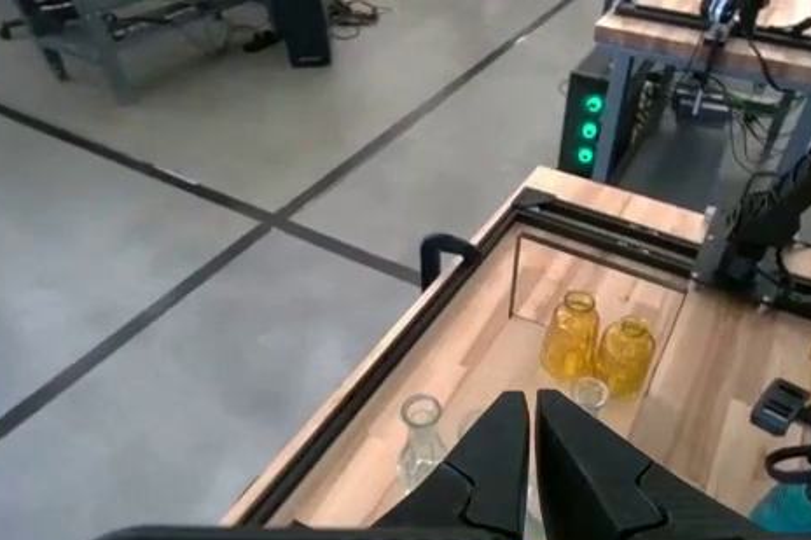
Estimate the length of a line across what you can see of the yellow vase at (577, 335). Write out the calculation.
Actual size ≈ 5.5 cm
Opposite edges: (547, 331), (596, 338)
Apparent size = √((596 − 547)² + (338 − 331)²) = 49 px
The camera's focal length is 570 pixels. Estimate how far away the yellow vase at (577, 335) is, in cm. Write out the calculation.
Depth = focal length × actual size ÷ apparent size = 570 × 5.5 ÷ 49 = 64.0 cm
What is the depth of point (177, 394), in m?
1.739
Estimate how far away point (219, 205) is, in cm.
244.6
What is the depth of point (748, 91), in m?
2.596
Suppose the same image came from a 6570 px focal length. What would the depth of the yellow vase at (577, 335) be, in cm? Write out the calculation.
Depth = focal length × actual size ÷ apparent size = 6570 × 5.5 ÷ 49 = 737.4 cm
